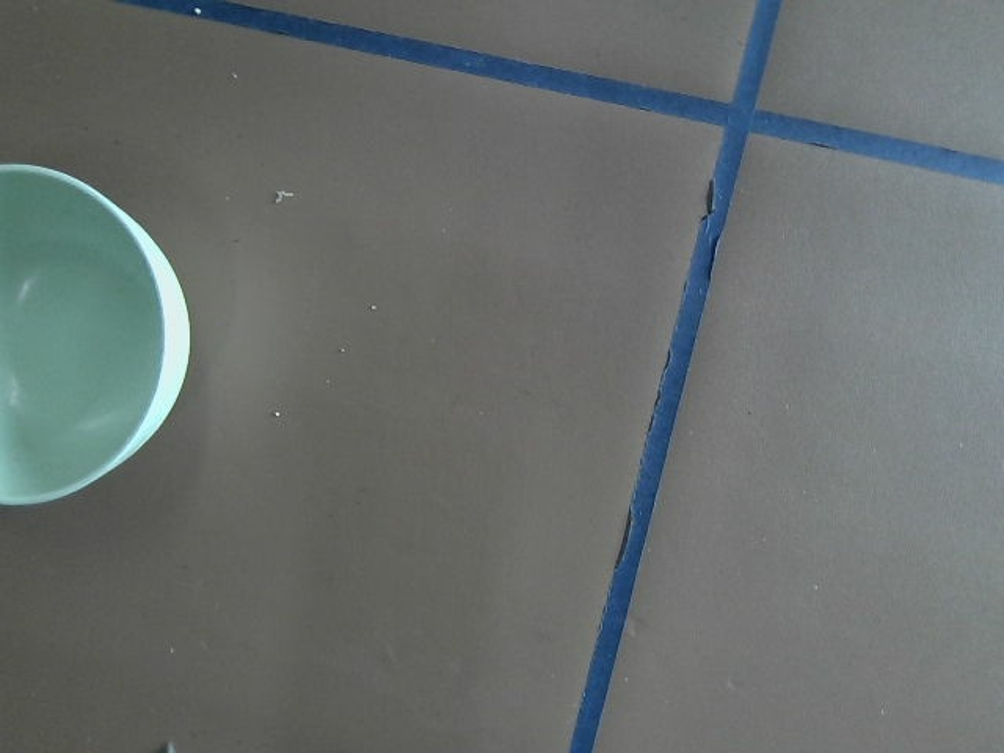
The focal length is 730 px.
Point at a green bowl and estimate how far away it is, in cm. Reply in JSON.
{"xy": [91, 301], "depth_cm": 33.5}
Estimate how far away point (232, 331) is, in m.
0.338
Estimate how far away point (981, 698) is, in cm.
31.3
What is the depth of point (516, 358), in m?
0.327
